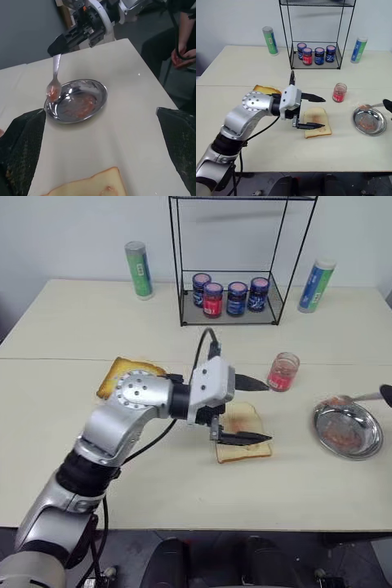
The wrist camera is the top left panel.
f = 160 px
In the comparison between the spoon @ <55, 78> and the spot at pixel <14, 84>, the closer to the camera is the spoon @ <55, 78>.
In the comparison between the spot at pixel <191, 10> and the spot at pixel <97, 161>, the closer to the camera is the spot at pixel <97, 161>.
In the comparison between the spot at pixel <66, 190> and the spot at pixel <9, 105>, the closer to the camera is the spot at pixel <66, 190>.
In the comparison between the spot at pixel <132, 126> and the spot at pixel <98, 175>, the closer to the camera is the spot at pixel <98, 175>.
